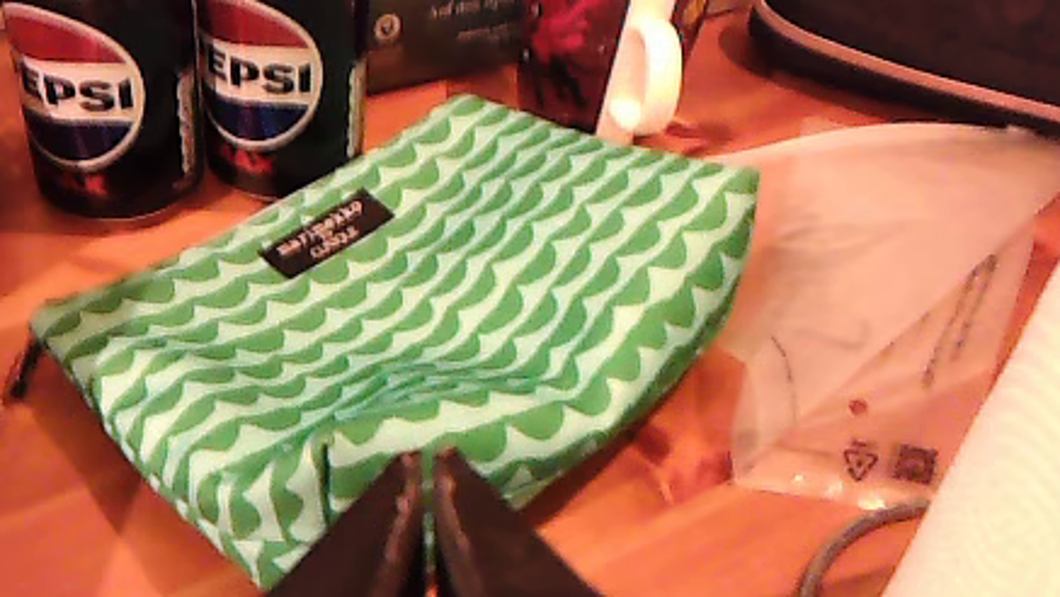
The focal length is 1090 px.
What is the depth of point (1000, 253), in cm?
43.8
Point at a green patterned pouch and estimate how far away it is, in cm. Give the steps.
Position in the image: (411, 321)
Opposite edges: (143, 476), (749, 170)
Size in the image = √((749 - 143)² + (476 - 170)²) = 679 px
Actual size ≈ 22.5 cm
Distance = focal length · actual size / size in the image = 1090 · 22.5 / 679 = 36.1 cm
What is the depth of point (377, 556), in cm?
10.2
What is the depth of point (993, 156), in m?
0.484
